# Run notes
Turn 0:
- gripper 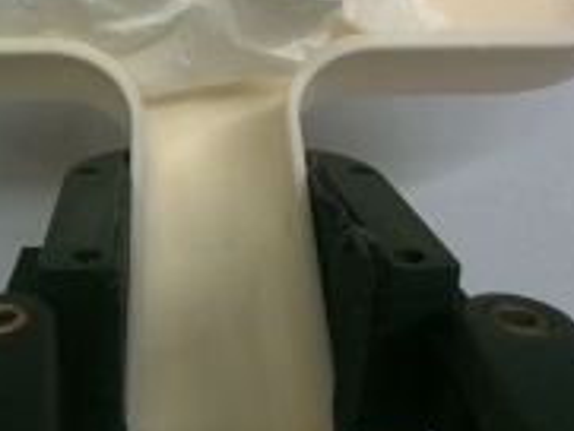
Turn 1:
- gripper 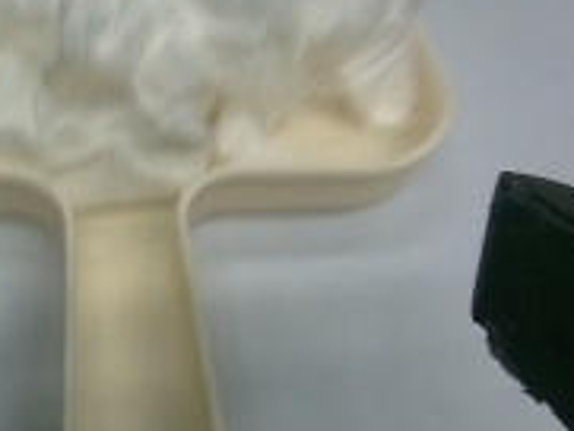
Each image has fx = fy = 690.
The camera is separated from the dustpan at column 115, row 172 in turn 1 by 17.1 centimetres.
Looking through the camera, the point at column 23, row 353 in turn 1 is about 14.0 centimetres away.
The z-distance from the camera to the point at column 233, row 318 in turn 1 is 15.8 centimetres.
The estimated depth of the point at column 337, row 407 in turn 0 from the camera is 8.4 centimetres.
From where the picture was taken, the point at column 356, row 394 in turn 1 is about 15.5 centimetres away.
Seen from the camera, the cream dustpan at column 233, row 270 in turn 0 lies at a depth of 9.9 centimetres.
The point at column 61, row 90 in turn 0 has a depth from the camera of 10.7 centimetres.
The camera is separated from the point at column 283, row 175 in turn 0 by 10.3 centimetres.
